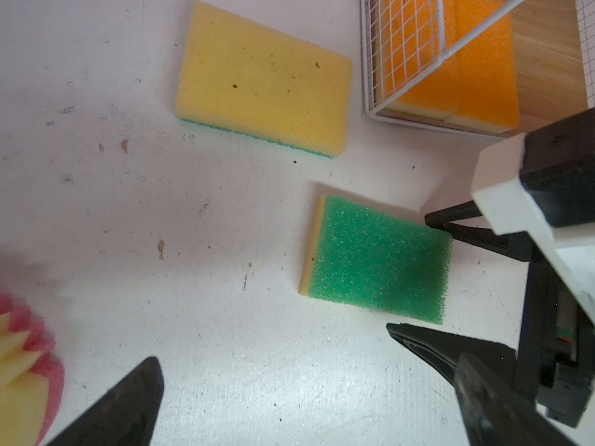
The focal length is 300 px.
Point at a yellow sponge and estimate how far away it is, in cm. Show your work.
Pixel: (265, 85)
Endpoints: (184, 58), (348, 100)
Span in pixels = √((348 - 184)² + (100 - 58)²) = 169 px
Physical span ≈ 11.3 cm
Distance from the camera = focal length × physical span / span in pixels = 300 × 11.3 / 169 = 20.1 cm
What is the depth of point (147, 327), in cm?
17.9
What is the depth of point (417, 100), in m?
0.234
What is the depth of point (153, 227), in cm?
18.6
